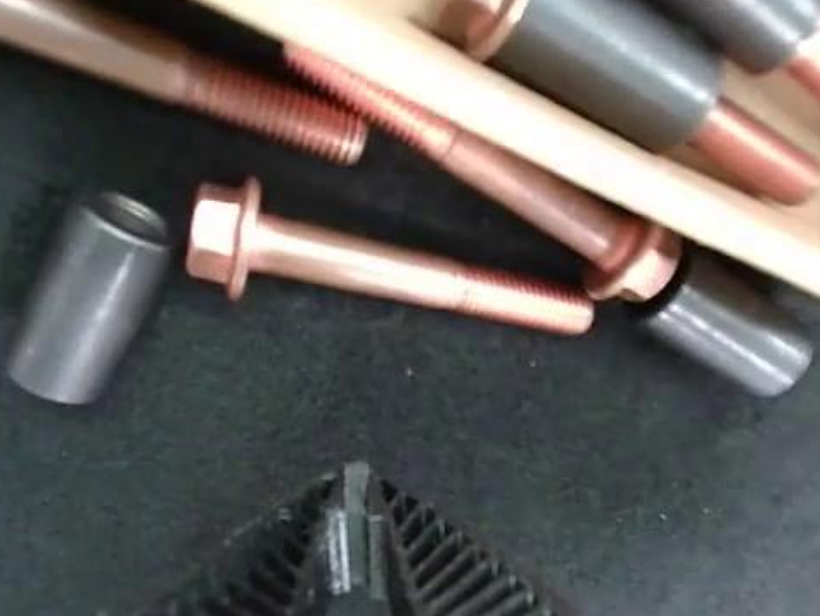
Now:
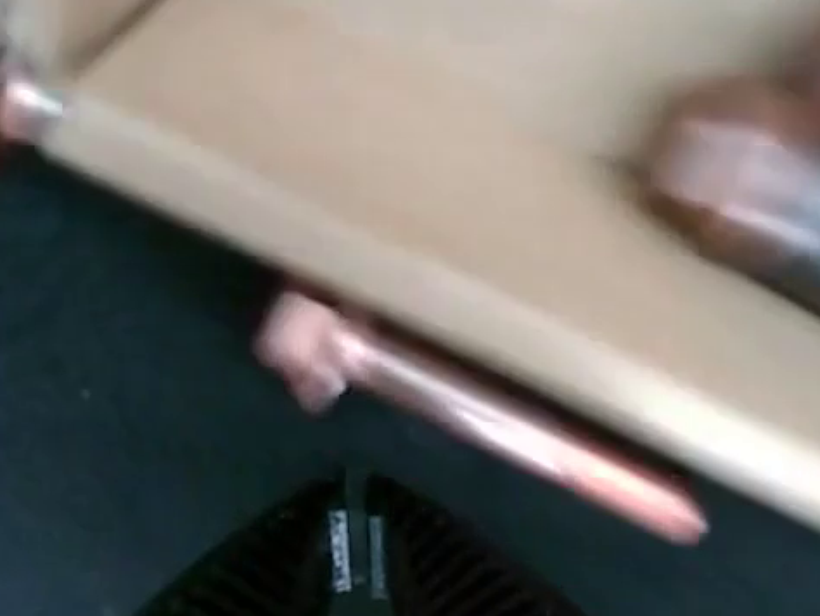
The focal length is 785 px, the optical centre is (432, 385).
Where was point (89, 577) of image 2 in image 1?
out of view
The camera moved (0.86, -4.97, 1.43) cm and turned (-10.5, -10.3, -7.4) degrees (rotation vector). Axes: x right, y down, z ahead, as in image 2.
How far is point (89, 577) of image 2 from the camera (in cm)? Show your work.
Same point in image 1: out of view, so can't triangulate
Estimated depth ≈ 16.6 cm
